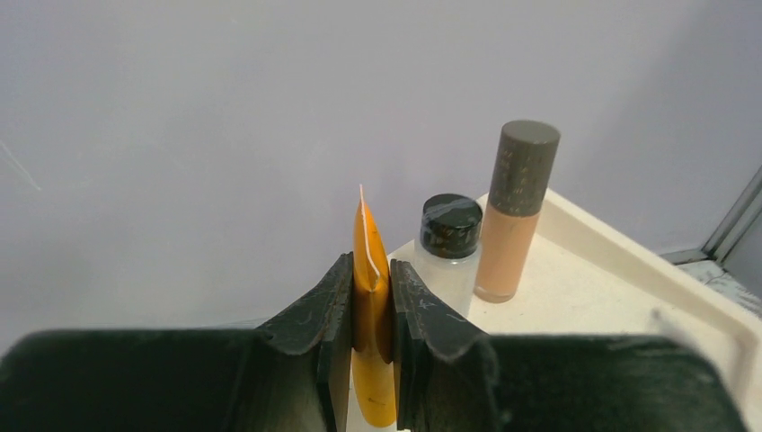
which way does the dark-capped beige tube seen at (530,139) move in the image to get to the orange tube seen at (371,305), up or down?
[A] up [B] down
B
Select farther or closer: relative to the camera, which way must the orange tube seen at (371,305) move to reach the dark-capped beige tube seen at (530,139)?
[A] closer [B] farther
B
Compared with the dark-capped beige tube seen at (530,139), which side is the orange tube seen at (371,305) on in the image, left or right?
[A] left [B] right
A
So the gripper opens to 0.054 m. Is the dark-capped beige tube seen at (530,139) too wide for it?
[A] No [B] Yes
A
